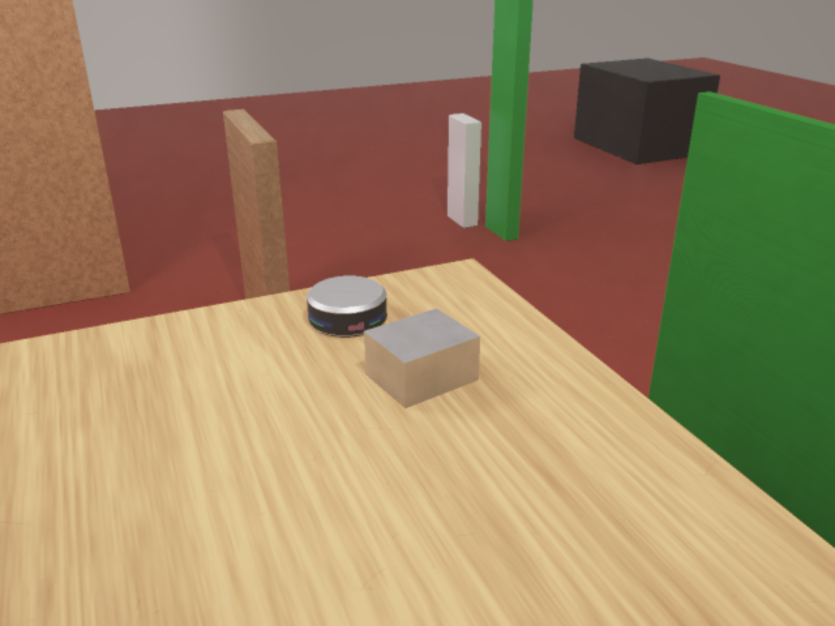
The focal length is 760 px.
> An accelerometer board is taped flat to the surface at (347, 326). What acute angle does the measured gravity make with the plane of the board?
0 deg.
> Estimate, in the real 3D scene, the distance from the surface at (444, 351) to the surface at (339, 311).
0.146 m.
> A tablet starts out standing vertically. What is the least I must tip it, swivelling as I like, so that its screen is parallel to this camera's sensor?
28 deg.
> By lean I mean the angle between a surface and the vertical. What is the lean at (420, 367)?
0 deg.
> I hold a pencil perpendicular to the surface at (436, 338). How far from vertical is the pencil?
0 deg.
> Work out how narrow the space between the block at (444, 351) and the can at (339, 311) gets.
0.063 m.
